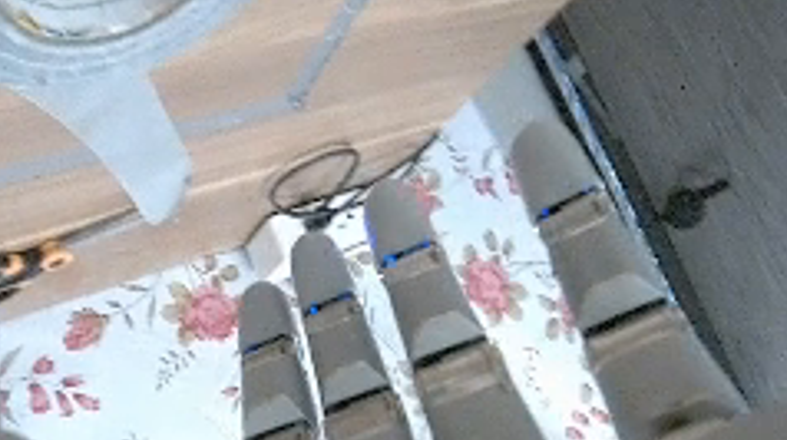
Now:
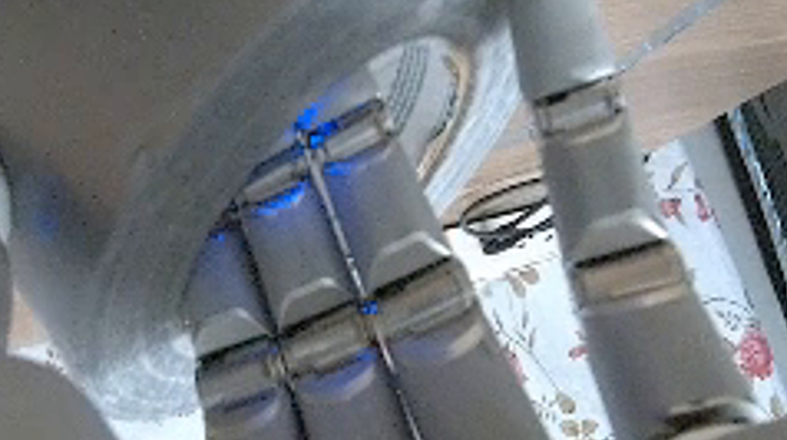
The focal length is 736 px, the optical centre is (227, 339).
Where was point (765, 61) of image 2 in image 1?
[481, 28]
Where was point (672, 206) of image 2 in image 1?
[492, 187]
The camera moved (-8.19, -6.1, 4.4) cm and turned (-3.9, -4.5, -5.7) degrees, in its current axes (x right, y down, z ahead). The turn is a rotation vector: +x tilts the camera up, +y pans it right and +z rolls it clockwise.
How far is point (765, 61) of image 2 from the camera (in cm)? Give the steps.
Same point in image 1: (481, 28)
Lens distortion: small, but non-square pixels can throw off triangulation
Estimated depth ≈ 44.1 cm
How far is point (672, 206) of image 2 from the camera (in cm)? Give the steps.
Same point in image 1: (492, 187)
Lens distortion: small, but non-square pixels can throw off triangulation
Estimated depth ≈ 78.3 cm
